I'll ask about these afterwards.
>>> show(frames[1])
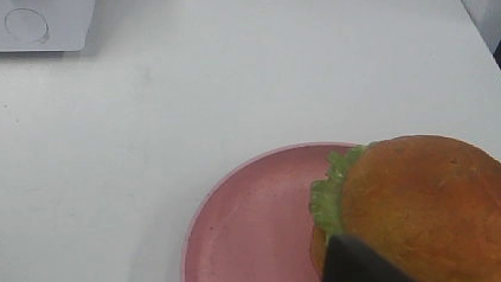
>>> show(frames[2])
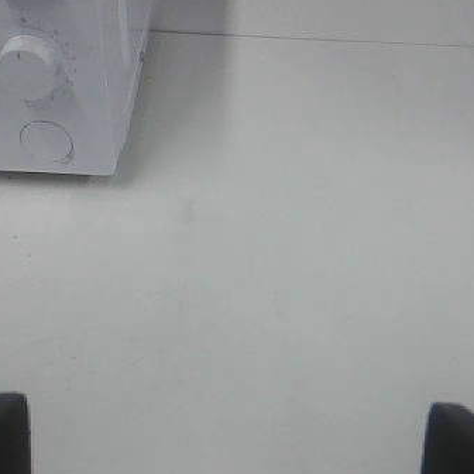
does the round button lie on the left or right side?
left
